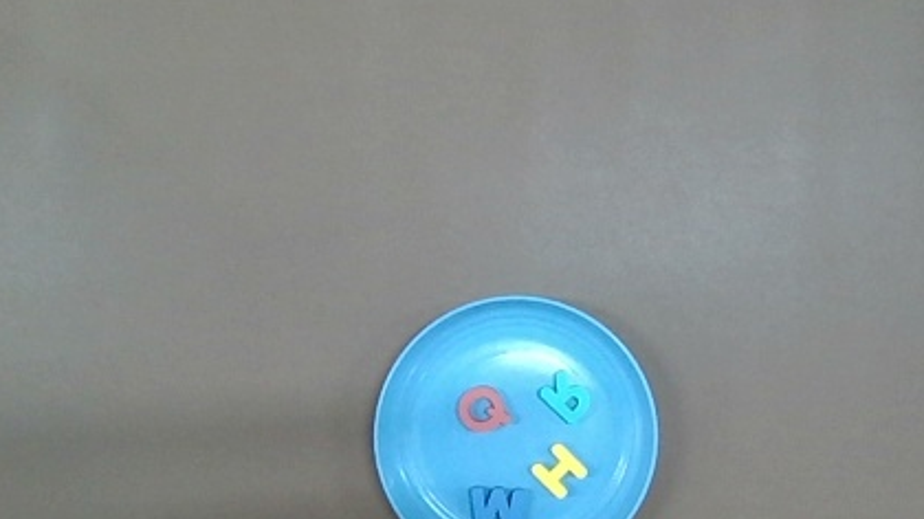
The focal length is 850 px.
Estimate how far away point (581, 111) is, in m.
0.613
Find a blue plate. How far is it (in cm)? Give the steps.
Position in the image: (513, 414)
Endpoints: (375, 437), (656, 437)
Apparent size = 656 − 375 = 281 px
Physical size ≈ 19.7 cm
Depth = focal length × physical size ÷ apparent size = 850 × 19.7 ÷ 281 = 59.6 cm
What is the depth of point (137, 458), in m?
0.616
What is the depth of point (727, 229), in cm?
61.5
